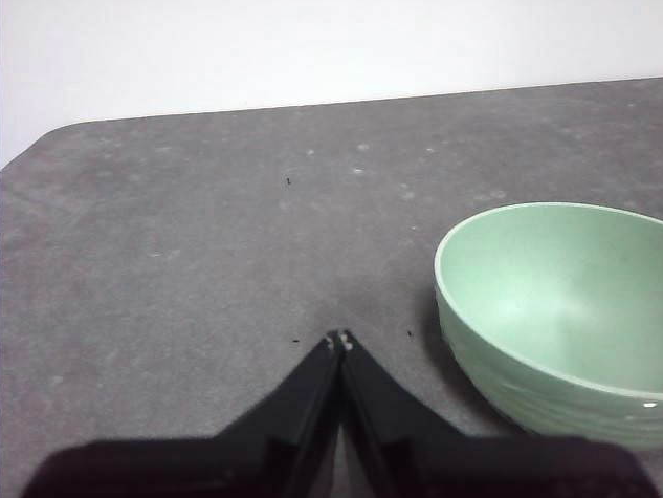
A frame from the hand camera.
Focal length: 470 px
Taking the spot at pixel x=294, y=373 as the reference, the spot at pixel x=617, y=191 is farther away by 355 mm.
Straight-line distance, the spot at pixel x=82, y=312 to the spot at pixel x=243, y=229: 148 mm.
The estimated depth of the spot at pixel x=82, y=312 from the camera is 342 mm.
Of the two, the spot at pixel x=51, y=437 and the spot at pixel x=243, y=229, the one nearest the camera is the spot at pixel x=51, y=437.
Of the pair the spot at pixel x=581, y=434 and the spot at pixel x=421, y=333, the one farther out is the spot at pixel x=421, y=333.
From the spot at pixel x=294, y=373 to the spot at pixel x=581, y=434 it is 144 mm.
